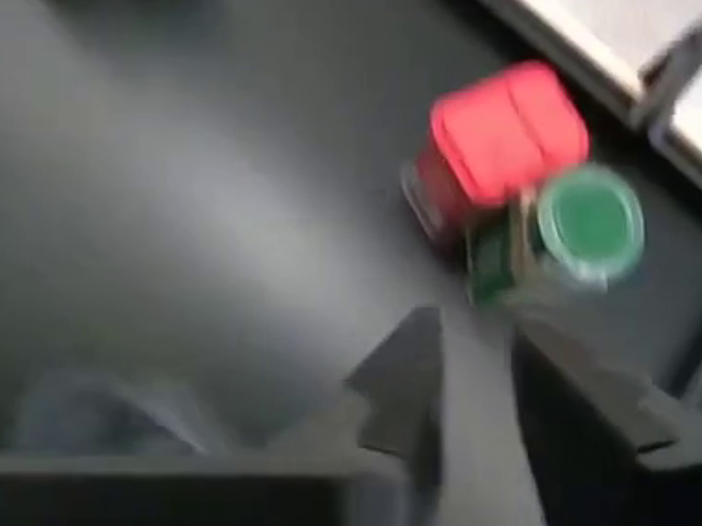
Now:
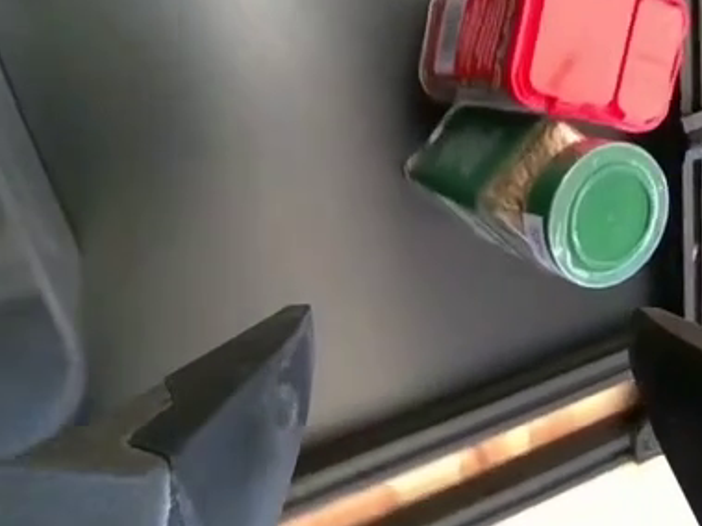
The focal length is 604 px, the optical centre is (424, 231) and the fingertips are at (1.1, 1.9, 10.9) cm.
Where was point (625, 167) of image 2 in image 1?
[574, 186]
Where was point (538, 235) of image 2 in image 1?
[558, 266]
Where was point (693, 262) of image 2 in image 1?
out of view
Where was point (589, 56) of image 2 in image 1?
[504, 141]
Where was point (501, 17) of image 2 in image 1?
[440, 167]
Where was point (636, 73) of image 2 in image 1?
[543, 126]
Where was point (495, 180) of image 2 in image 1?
[514, 256]
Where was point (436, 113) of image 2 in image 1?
[461, 251]
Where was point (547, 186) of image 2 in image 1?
[535, 235]
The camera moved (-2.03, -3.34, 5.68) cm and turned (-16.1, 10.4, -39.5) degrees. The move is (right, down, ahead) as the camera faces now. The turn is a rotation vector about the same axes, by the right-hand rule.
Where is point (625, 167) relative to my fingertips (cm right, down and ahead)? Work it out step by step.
Same point in image 1: (574, 186)
Lens distortion: small
Without the rotation = (574, 186) rotated by (16.1, -10.4, 39.5) degrees = (524, 98)
Parallax in x = 524 − 625 = -101 px
Pixels from centre = 524 − 424 = 100 px
Depth = (focal length × move right − pixels from centre × move ahead) ÷ parallax = (604 × (-2.03) − 100 × 5.68) ÷ (-101) = (-1226.12 − 568) ÷ (-101) = -1794.12 ÷ (-101) = 17.8 cm
Right of the camera = (x − centre x) × depth ÷ focal length = (625 − 424) × 17.8 ÷ 604 = 5.9 cm
Down from the camera = (y − centre y) × depth ÷ focal length = (167 − 231) × 17.8 ÷ 604 = -1.9 cm
From the fingertips = (right, down, depth) − fingertips = (5.9, -1.9, 17.8) − (1.1, 1.9, 10.9) = (4.8, -3.8, 6.9) cm
Between the fingers? no
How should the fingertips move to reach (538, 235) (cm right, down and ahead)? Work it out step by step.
Same point in image 1: (558, 266)
Lens distortion: small
Without the rotation = (558, 266) rotated by (16.1, -10.4, 39.5) degrees = (459, 149)
Parallax in y = 149 − 235 = -86 px
Pixels from centre = 149 − 231 = -82 px
Depth = (focal length × move down − pixels from centre × move ahead) ÷ parallax = (604 × (-3.34) − (-82) × 5.68) ÷ (-86) = (-2017.36 − (-465.76)) ÷ (-86) = -1551.6 ÷ (-86) = 18.0 cm
Right of the camera = (x − centre x) × depth ÷ focal length = (538 − 424) × 18.0 ÷ 604 = 3.4 cm
Down from the camera = (y − centre y) × depth ÷ focal length = (235 − 231) × 18.0 ÷ 604 = 0.1 cm
From the fingertips = (right, down, depth) − fingertips = (3.4, 0.1, 18.0) − (1.1, 1.9, 10.9) = (2.3, -1.8, 7.1) cm
Between the fingers? no
